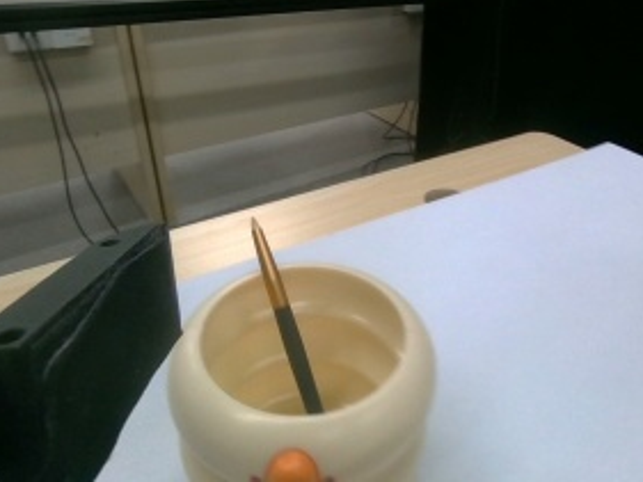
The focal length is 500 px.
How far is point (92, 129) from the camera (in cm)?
127.4
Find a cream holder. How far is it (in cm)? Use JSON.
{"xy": [241, 419], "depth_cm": 15.6}
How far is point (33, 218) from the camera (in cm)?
136.5
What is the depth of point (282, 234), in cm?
44.9
